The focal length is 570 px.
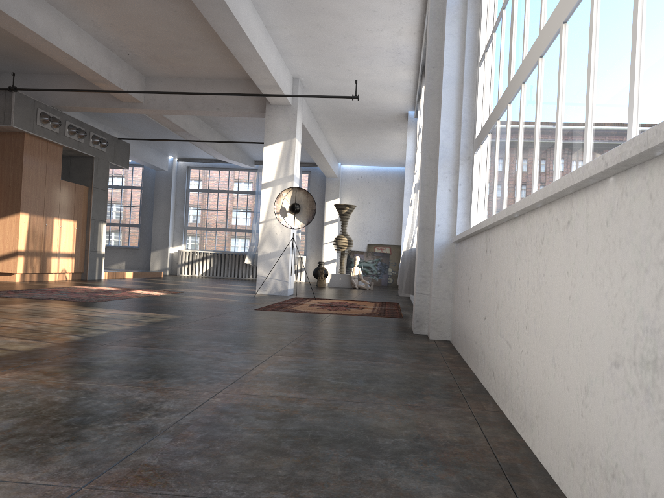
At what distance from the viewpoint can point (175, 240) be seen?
1973cm

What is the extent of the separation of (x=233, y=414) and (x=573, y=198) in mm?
1441

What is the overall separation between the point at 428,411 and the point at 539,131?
131cm

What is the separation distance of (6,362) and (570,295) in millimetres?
2794

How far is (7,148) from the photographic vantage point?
1041 cm

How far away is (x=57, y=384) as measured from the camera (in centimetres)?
254

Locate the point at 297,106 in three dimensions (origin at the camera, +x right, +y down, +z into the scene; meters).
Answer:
(-1.07, -2.84, 10.49)

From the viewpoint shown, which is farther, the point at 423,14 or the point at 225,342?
the point at 423,14

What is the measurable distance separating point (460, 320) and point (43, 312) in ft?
13.1

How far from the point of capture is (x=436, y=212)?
16.1 feet

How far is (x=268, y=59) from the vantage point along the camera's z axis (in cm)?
852

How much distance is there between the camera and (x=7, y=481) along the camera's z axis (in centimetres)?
145

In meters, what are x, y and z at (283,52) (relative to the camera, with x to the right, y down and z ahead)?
(-1.17, -3.36, 9.24)

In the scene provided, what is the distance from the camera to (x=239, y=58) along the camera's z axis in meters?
8.19

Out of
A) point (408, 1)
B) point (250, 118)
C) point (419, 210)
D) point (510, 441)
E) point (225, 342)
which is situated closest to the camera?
point (510, 441)

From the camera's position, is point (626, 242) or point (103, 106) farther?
point (103, 106)

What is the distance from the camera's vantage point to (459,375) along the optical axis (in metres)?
3.25

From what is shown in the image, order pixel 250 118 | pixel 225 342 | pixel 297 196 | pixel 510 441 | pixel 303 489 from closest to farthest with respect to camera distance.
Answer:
pixel 303 489 → pixel 510 441 → pixel 225 342 → pixel 297 196 → pixel 250 118

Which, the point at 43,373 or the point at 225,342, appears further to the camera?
the point at 225,342

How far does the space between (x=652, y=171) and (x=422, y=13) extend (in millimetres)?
7165

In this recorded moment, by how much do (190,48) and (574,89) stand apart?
8.46 metres

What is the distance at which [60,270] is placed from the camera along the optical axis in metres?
11.7

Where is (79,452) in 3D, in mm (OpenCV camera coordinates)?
(-813, 560, 1686)
